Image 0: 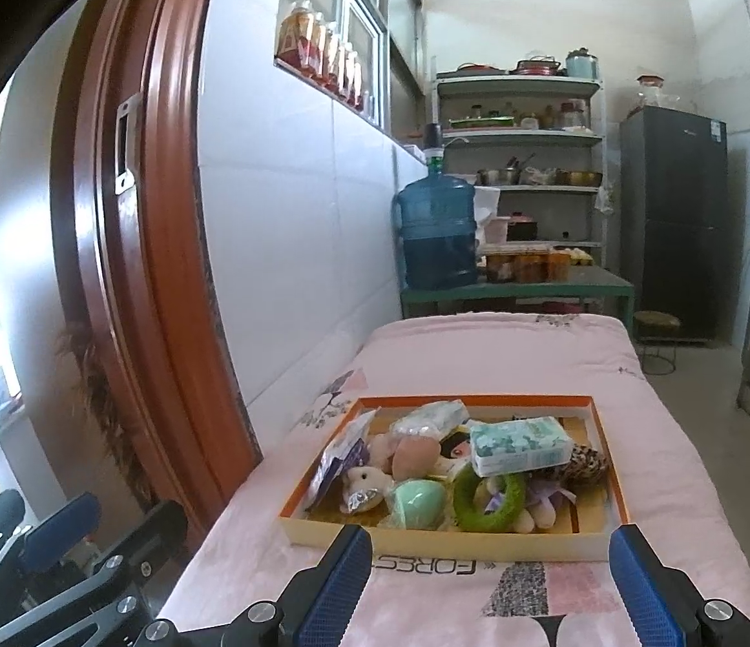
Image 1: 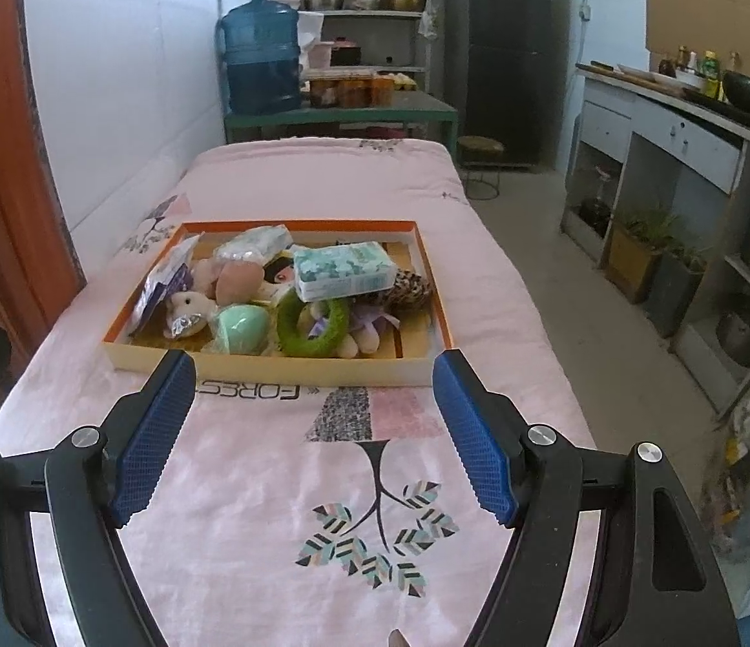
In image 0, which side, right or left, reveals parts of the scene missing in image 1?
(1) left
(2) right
(1) left
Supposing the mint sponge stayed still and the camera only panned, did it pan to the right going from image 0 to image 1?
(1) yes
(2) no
(1) yes
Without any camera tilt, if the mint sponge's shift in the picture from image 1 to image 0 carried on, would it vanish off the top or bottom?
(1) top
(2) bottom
(2) bottom
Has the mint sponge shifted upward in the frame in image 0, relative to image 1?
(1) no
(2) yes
(1) no
